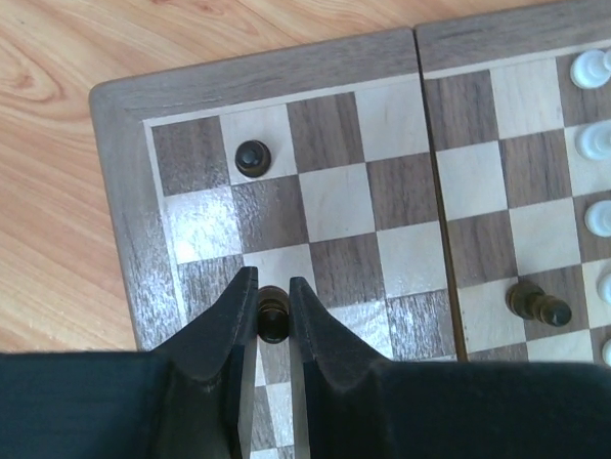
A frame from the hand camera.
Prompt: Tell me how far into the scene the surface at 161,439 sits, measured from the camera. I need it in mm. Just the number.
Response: 39

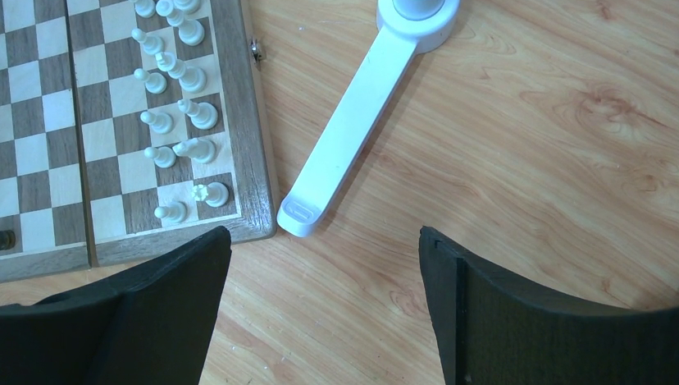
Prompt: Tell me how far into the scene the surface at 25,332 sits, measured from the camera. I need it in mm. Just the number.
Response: 52

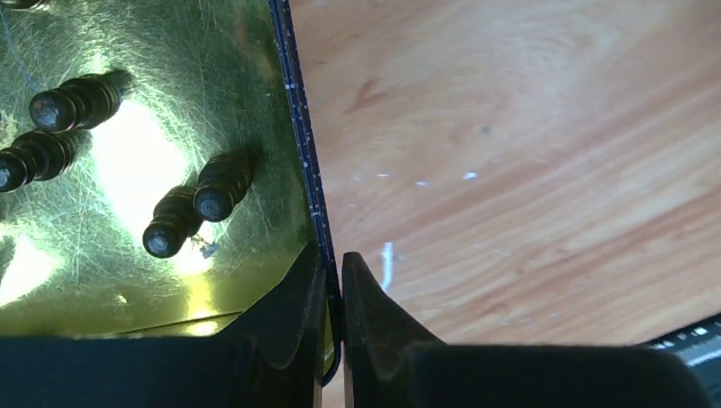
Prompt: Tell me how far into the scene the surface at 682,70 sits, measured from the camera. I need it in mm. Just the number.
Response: 247

